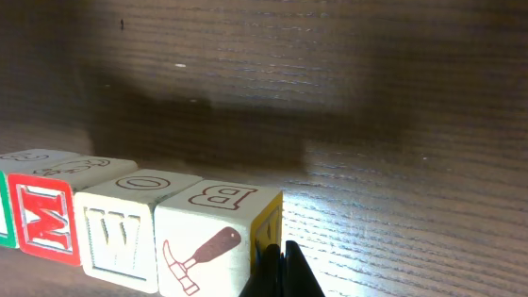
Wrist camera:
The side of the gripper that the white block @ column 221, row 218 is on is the left.
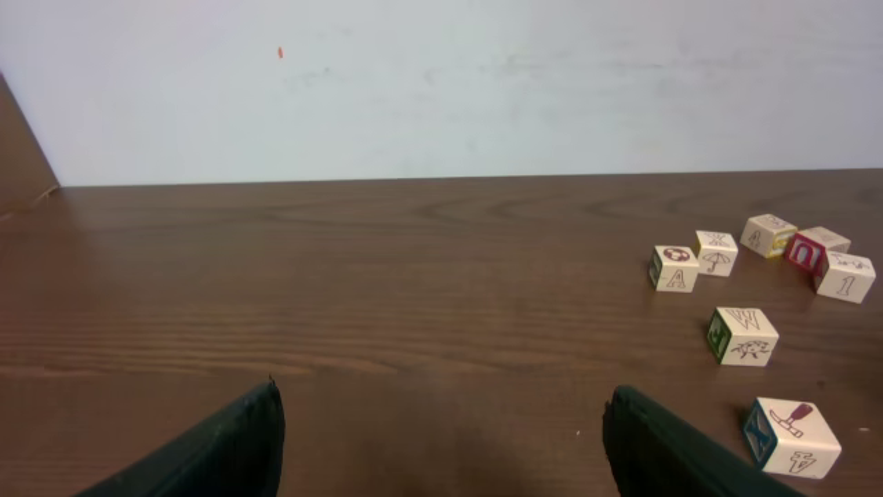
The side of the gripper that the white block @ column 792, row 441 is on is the right.
